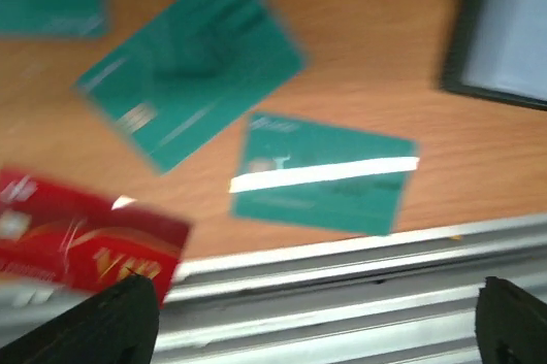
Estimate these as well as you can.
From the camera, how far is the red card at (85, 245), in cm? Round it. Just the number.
19
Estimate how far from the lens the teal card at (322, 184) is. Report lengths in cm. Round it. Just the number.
20
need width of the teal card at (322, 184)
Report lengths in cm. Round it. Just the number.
5
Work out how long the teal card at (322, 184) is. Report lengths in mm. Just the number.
84
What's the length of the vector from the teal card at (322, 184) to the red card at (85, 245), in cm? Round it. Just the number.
12
